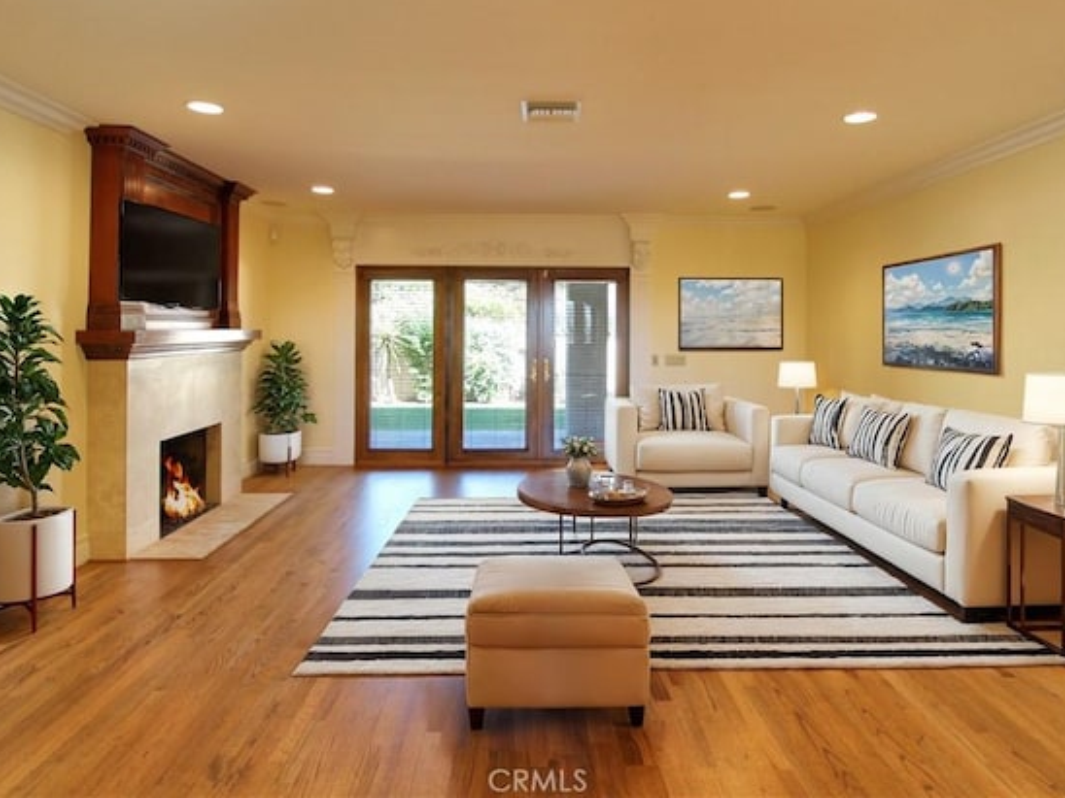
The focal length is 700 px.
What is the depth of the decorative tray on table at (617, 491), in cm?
395.5
